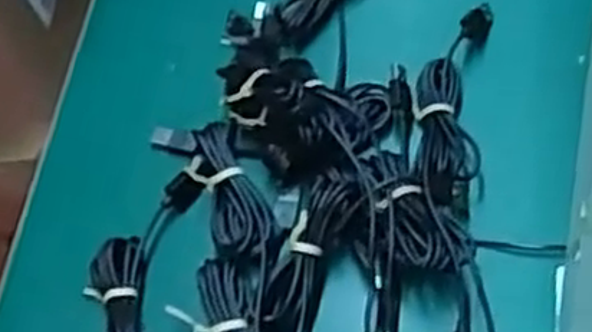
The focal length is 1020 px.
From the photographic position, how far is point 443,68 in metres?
0.617

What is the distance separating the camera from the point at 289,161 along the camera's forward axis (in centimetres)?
58.6

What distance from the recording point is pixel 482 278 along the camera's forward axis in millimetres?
553

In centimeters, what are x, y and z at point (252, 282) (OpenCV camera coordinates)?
(-2.3, 6.3, 56.5)

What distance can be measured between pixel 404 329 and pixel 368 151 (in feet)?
0.336

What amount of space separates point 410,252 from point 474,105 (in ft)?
0.500

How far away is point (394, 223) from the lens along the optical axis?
1.816ft

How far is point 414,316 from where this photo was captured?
0.556 meters

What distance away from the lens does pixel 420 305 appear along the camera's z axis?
561 millimetres

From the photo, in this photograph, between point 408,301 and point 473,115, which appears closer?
point 408,301

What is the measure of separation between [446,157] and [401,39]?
0.107 metres

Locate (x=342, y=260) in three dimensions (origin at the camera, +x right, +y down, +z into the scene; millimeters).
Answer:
(26, 52, 564)

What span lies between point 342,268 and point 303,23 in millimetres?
177

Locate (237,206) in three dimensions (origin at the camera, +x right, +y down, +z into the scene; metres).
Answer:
(-0.032, 0.022, 0.580)

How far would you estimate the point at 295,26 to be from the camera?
2.179 feet

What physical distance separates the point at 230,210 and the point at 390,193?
9.2cm

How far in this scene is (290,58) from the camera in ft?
2.069

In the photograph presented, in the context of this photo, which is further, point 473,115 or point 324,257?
point 473,115

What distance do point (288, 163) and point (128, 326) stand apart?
12.4cm

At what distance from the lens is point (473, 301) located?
551 millimetres

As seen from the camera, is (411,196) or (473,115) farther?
(473,115)
